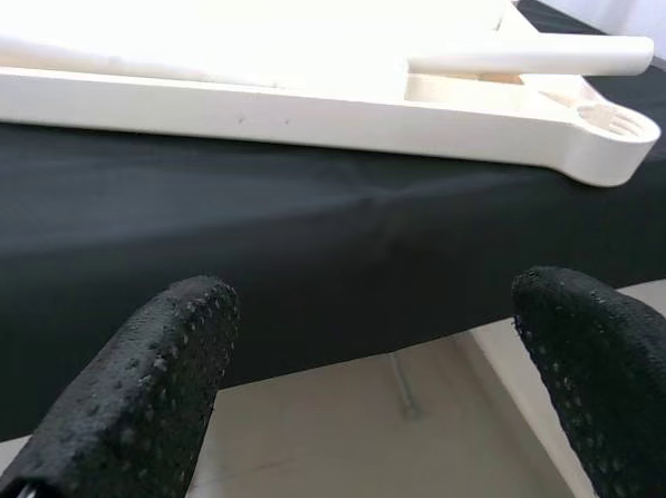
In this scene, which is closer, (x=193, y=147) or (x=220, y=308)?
(x=220, y=308)

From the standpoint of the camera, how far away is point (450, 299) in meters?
0.274

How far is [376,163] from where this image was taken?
26.8 cm

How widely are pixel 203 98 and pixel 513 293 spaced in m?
0.210

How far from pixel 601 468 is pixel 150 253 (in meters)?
0.193

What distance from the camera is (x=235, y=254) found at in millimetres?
223

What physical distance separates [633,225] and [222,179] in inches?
10.19

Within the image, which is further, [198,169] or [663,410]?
[198,169]

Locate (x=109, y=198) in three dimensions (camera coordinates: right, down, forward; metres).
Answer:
(-0.111, -0.025, 0.229)

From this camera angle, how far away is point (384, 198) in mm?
241

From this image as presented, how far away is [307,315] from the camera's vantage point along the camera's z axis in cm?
24.9

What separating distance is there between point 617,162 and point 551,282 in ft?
0.701

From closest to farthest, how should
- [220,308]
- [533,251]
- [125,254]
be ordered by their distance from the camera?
[220,308], [125,254], [533,251]

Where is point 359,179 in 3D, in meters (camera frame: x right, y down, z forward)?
(0.015, -0.038, 0.254)

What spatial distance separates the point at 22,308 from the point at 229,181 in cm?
11.1

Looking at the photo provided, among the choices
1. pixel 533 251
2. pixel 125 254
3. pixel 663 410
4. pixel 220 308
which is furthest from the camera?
pixel 533 251

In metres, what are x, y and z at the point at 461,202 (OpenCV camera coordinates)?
(0.070, -0.026, 0.249)

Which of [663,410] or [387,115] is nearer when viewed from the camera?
[663,410]

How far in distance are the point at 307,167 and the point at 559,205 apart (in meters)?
0.150

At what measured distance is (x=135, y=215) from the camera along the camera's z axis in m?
0.221

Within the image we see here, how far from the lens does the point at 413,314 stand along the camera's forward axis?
0.271 metres

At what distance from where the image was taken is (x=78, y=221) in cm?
21.6

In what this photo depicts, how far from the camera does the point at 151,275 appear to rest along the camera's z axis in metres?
0.215
